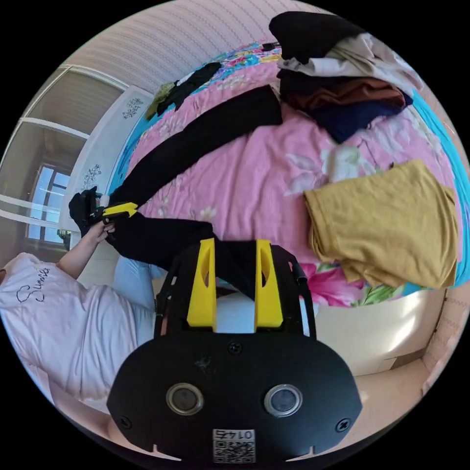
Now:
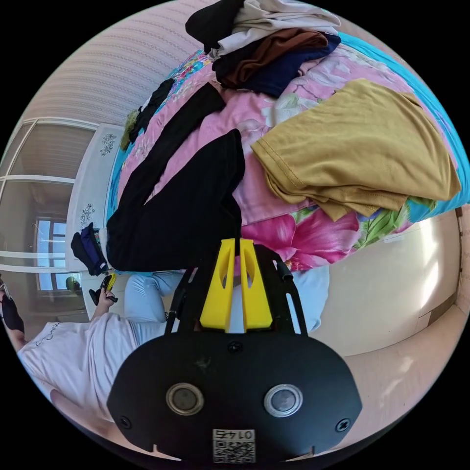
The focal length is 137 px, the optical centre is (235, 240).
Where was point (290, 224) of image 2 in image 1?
[311, 270]
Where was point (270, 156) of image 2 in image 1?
[323, 216]
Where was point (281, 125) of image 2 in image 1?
[340, 183]
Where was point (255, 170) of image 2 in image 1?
[300, 217]
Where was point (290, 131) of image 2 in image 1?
[346, 196]
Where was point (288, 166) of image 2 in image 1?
[335, 234]
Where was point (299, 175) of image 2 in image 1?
[341, 245]
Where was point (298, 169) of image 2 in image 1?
[342, 240]
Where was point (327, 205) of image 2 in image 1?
[348, 270]
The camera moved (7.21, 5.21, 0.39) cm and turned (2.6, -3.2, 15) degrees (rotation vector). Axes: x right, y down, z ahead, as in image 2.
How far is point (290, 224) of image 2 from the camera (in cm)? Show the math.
In image 1: (311, 270)
Lens distortion: too large to triangulate
Estimated depth ≈ 20.6 cm
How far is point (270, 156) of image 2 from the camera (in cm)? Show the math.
In image 1: (323, 216)
Lens distortion: too large to triangulate
Estimated depth ≈ 15.7 cm
